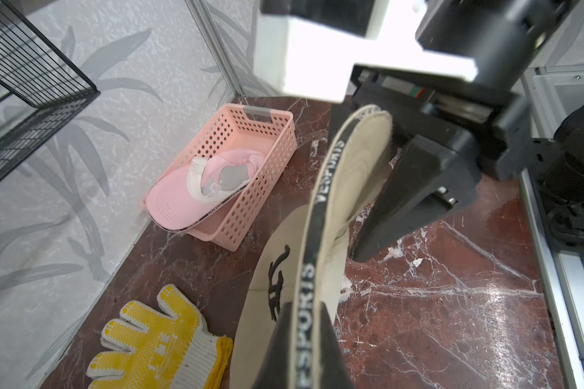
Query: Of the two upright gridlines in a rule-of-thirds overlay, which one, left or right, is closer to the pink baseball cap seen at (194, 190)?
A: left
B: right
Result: A: left
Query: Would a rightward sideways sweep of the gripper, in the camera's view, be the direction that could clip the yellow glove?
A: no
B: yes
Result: A: no
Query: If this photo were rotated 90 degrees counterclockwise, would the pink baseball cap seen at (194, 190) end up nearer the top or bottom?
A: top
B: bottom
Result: B: bottom
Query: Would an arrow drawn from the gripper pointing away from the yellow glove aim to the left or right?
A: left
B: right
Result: B: right
